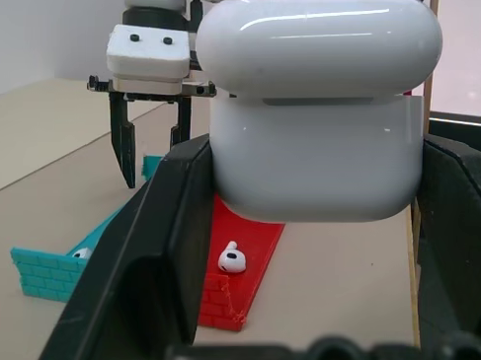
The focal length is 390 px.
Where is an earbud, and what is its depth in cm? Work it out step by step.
Pixel: (232, 262)
Opposite edges: (219, 256), (244, 256)
Apparent size = 244 − 219 = 25 px
Real size ≈ 1.5 cm
Depth = focal length × real size / apparent size = 390 × 1.5 / 25 = 23.4 cm
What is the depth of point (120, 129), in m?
0.309
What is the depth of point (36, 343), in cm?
19.8
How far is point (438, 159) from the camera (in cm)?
8.3
